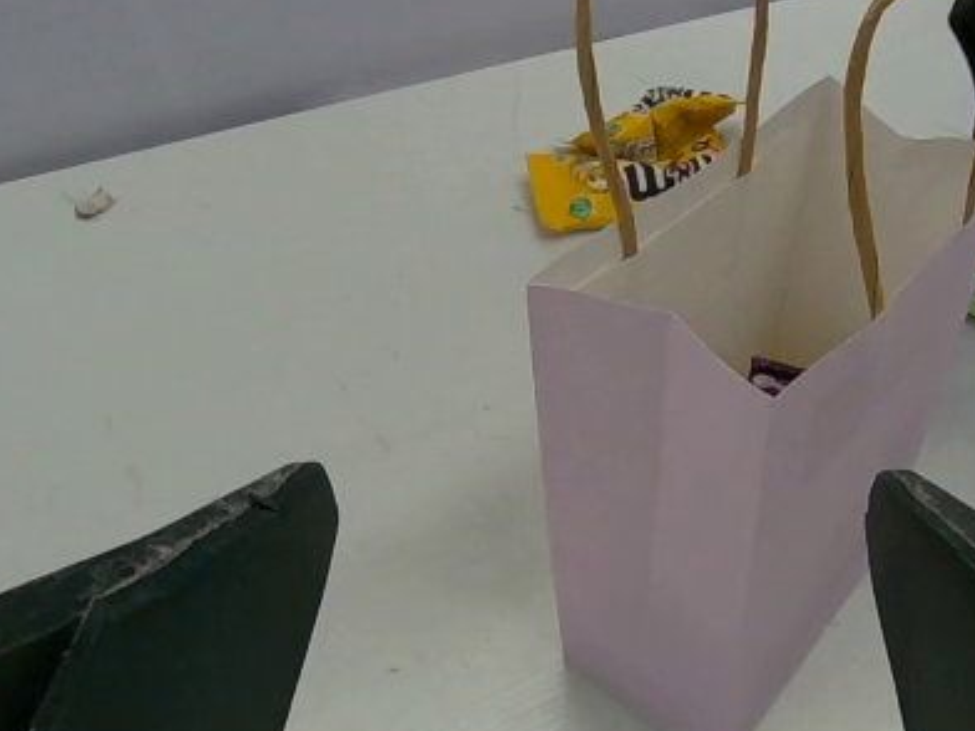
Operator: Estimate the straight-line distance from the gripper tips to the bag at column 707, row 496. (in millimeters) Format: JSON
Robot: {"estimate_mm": 130}
